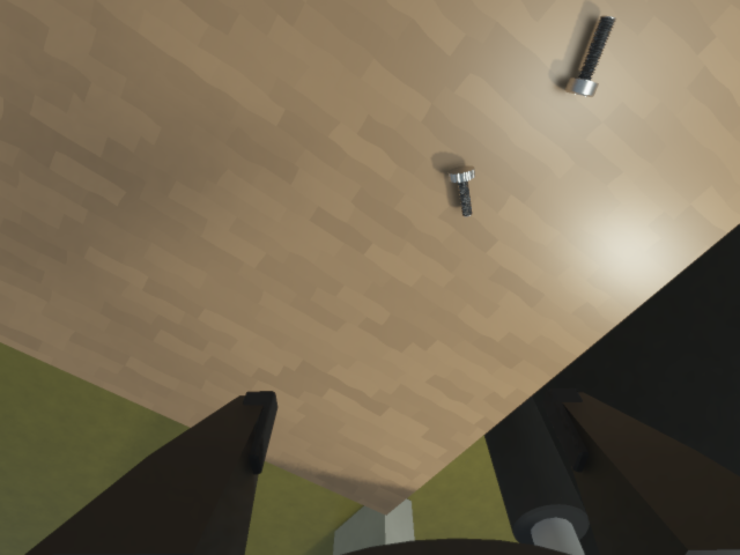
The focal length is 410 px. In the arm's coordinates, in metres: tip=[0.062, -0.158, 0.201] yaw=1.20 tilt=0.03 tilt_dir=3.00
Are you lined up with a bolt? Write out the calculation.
Bolt: at (463, 186)
Going straight down, the gripper lands at: (386, 179)
Offset right in the picture ~ 0.056 m
Offset up in the picture ~ -0.002 m
Picture right, in the arm's axes = (cos(yaw), sin(yaw)) = (cos(1.20), sin(1.20)) = (0.362, 0.932)
Picture up, in the arm's axes = (-sin(yaw), cos(yaw)) = (-0.932, 0.362)
Move = offset right * picture right + offset up * picture up = 0.056 * (0.362, 0.932) + (-0.002) * (-0.932, 0.362) = (0.022, 0.051) m
Goal = tip + move = (0.062, -0.158) + (0.022, 0.051) = (0.084, -0.107) m
Length of the move = sqrt(0.022**2 + 0.051**2) = 0.056 m
Lined up (within 0.02 m)? 0.056 >= 0.02, so no
